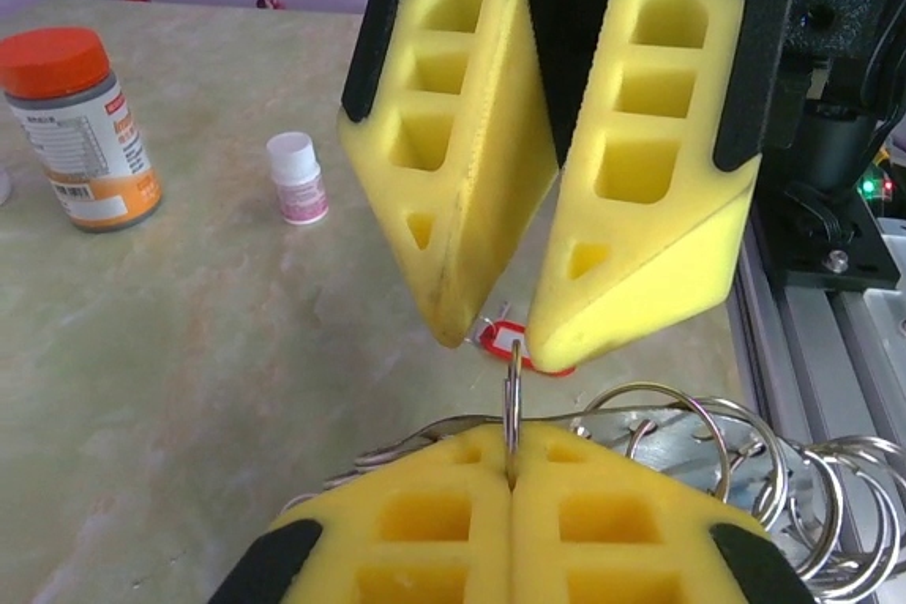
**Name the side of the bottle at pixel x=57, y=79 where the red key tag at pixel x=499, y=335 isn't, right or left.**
left

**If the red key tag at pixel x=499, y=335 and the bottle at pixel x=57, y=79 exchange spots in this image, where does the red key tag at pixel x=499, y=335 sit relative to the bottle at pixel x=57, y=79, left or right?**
left

